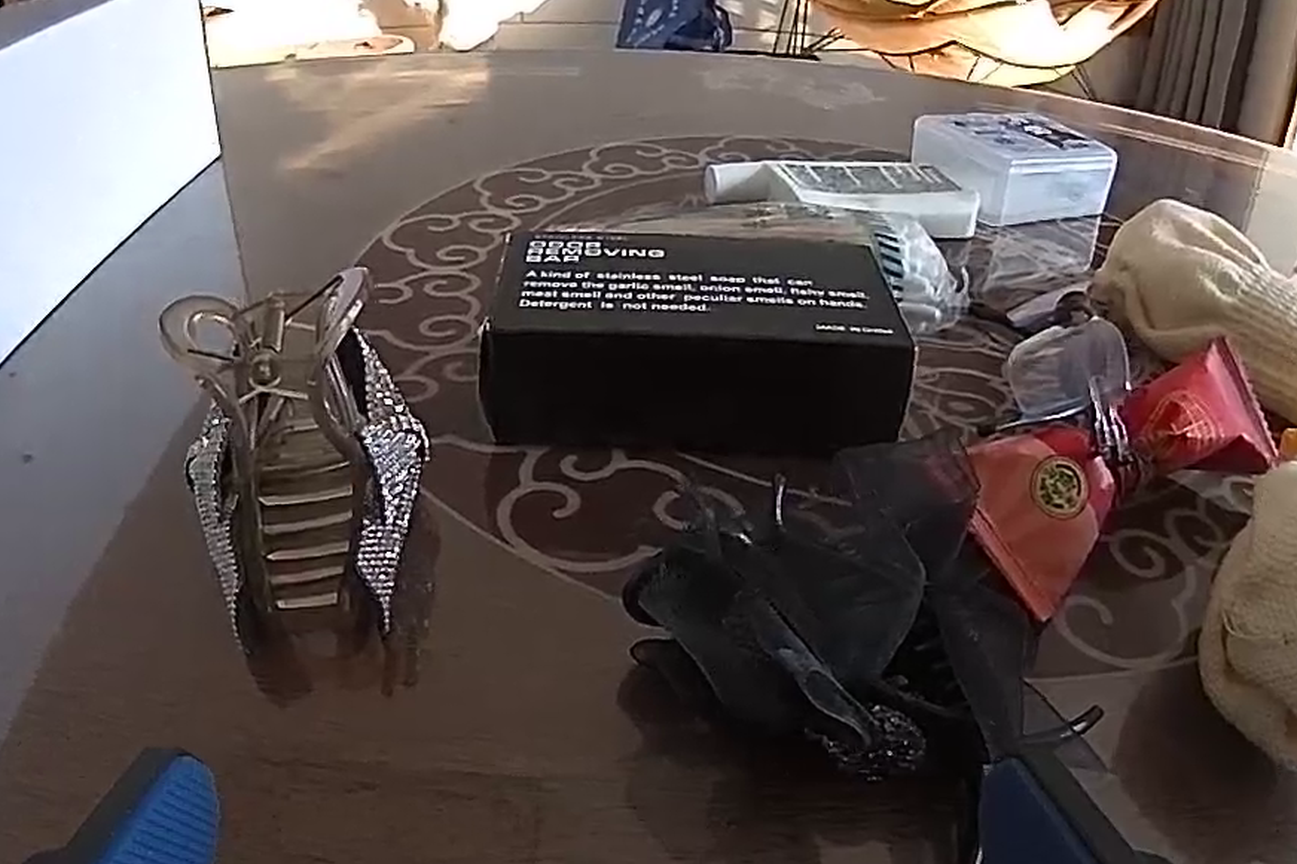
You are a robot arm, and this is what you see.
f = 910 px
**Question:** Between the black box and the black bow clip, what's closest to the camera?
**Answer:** The black bow clip

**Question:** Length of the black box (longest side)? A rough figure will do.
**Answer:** 4 inches

